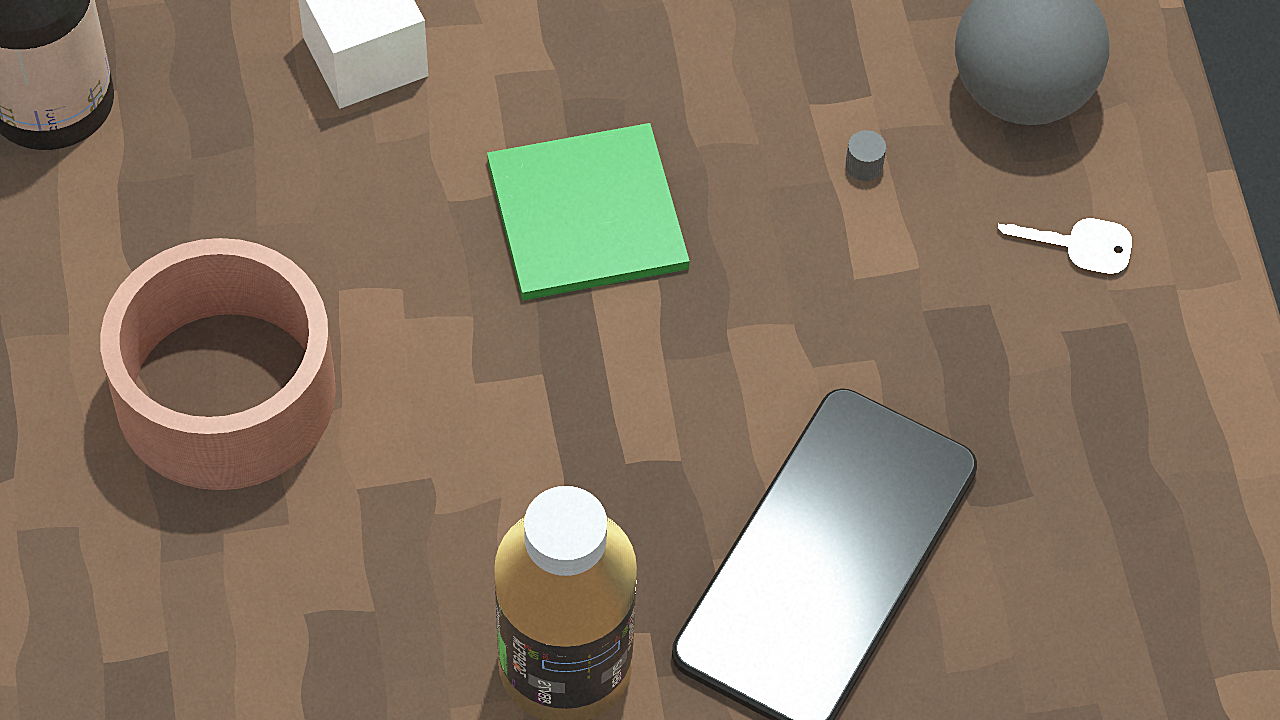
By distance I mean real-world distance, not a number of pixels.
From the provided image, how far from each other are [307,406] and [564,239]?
5.69 inches

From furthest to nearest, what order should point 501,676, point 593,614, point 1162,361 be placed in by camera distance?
point 1162,361, point 501,676, point 593,614

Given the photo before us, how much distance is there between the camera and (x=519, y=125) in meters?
1.335

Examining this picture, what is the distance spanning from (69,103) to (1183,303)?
48.3cm

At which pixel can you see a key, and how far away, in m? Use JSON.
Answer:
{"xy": [1084, 245], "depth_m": 1.306}

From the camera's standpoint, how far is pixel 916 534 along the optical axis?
1.230m

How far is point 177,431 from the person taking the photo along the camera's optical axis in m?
1.202

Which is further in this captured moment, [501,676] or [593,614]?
[501,676]

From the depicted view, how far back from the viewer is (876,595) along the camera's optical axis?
3.990ft

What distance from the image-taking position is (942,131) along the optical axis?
133.9cm

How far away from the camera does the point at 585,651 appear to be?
1138mm

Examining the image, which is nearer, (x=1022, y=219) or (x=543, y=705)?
(x=543, y=705)

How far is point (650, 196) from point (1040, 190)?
0.170 metres

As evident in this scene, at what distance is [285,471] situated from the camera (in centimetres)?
124.7

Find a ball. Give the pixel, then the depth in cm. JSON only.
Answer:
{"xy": [1032, 56], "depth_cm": 128.9}

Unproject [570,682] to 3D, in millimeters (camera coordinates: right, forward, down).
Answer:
(-27, 1160, 123)

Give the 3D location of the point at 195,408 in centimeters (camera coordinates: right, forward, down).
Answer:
(-18.4, 126.1, 2.0)

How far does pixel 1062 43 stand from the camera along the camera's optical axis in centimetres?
128.9

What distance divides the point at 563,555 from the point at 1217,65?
5.018 ft
